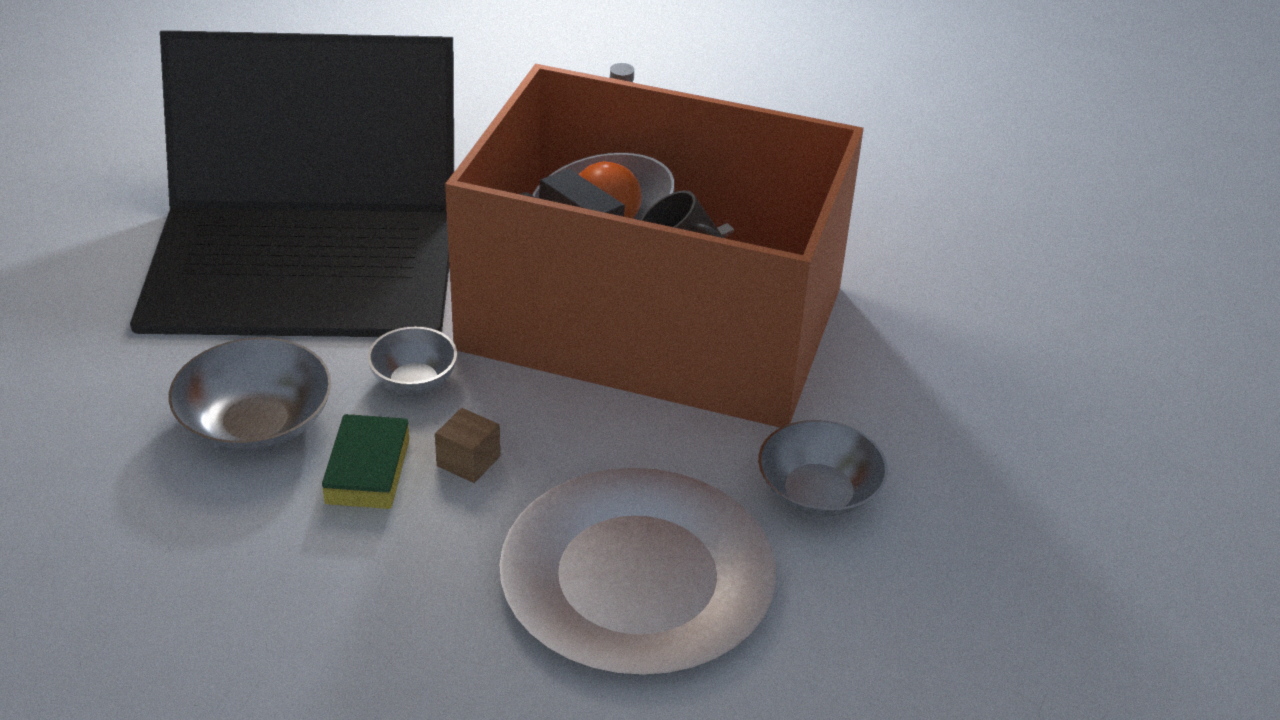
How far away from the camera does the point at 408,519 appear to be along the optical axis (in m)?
1.572

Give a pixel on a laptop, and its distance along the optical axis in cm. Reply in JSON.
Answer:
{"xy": [302, 185], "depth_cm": 193.3}

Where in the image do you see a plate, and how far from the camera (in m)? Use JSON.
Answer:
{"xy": [638, 571], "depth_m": 1.525}

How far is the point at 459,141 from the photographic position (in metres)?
2.092

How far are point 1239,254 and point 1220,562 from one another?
540 millimetres

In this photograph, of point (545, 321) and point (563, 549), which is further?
point (545, 321)

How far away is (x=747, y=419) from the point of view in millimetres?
1700

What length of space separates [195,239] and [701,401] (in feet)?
2.111

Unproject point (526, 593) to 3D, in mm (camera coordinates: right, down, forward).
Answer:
(-105, 217, 1488)

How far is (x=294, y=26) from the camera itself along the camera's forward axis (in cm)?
230.8

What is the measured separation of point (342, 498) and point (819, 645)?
48.5 centimetres

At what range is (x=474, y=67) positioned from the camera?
2.238 m

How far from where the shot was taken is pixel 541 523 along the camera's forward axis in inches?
61.31

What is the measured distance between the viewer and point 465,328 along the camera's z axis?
174.5 centimetres

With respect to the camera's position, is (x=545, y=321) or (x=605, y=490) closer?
(x=605, y=490)

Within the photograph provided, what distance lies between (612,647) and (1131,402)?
67.0 centimetres

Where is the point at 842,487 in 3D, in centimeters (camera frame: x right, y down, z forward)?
(20.5, 12.9, 162.2)

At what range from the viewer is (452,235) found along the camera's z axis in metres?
1.668

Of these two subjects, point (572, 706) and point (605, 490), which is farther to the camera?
point (605, 490)
